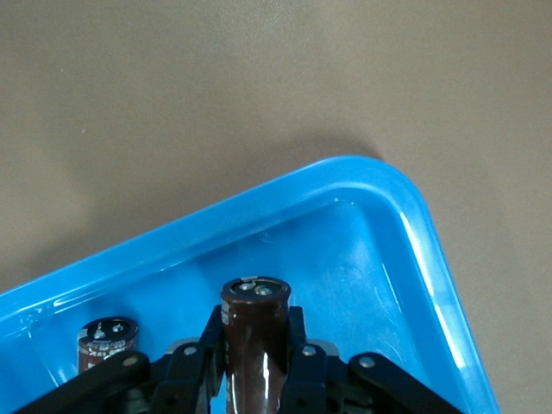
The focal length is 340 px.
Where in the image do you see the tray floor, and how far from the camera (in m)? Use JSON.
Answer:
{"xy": [362, 266], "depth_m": 0.179}

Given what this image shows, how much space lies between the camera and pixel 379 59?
0.528 feet

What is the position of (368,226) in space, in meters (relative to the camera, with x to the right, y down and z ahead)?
(0.046, 0.008, 0.172)

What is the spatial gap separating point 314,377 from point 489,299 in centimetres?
13.1

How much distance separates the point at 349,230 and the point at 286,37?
10.1 centimetres

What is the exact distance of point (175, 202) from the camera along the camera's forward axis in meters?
0.183

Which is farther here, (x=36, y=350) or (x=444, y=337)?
(x=36, y=350)

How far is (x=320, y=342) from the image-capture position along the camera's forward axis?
0.134 m

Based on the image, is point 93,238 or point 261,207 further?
point 93,238

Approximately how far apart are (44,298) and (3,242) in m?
0.061

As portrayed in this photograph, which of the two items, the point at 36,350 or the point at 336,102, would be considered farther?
the point at 36,350

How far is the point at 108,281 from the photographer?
0.540 feet

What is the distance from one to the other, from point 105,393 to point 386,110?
0.162m

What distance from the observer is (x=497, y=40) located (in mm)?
155

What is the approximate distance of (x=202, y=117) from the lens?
174 millimetres

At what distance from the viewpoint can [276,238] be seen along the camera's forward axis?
0.179m

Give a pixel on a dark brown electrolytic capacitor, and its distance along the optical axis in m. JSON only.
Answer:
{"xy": [254, 345], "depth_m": 0.129}

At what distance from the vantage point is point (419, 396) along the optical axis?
0.094 meters

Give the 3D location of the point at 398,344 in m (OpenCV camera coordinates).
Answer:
(0.067, 0.075, 0.186)
